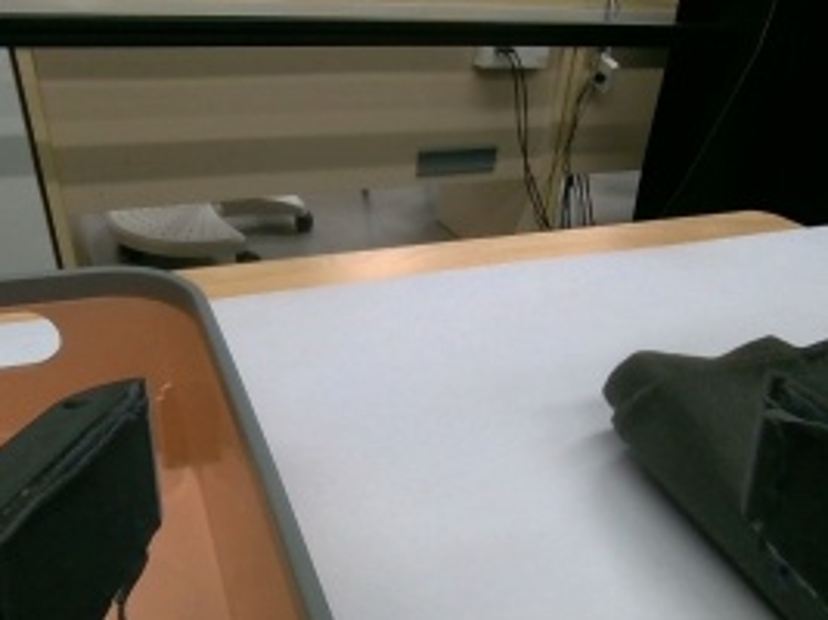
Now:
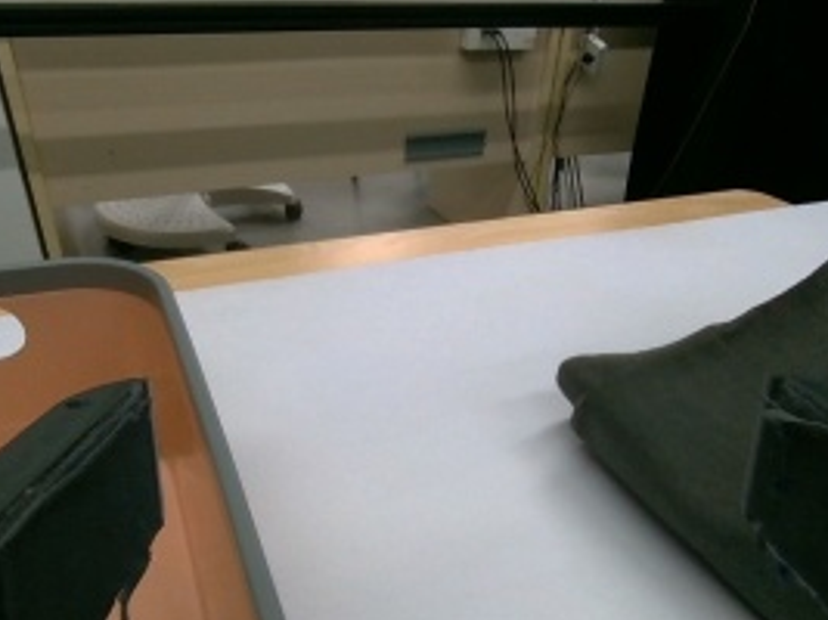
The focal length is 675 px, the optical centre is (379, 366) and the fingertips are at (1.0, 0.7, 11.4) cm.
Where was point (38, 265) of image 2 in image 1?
[71, 272]
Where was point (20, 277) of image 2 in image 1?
[54, 284]
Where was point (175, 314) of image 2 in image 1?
[211, 323]
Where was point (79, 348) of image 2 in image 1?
[113, 354]
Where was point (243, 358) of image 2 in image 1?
[267, 366]
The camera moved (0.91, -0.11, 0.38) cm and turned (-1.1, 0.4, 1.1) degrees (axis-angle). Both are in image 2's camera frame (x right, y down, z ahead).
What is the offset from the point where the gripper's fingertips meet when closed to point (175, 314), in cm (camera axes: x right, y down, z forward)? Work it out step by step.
Same point in image 1: (211, 323)
Lens distortion: small
Corrected for the turn = (211, 323) rotated by (1.1, -0.4, -1.1) degrees = (205, 313)
Disparity in x = 205 − 175 = 30 px
Pixels from centre = 205 − 379 = -174 px
Depth = (focal length × move right − pixels from centre × move ahead) ÷ disparity = (675 × 0.91 − (-174) × 0.38) ÷ 30 = (614.25 − (-66.12)) ÷ 30 = 680.37 ÷ 30 = 22.7 cm
Right of the camera = (x − centre x) × depth ÷ focal length = (175 − 379) × 22.7 ÷ 675 = -6.9 cm
Down from the camera = (y − centre y) × depth ÷ focal length = (314 − 366) × 22.7 ÷ 675 = -1.7 cm
Offset = (right, down, depth) − fingertips = (-6.9, -1.7, 22.7) − (1.0, 0.7, 11.4) = (-7.9, -2.4, 11.3) cm
Is that point where the fingertips would close? no
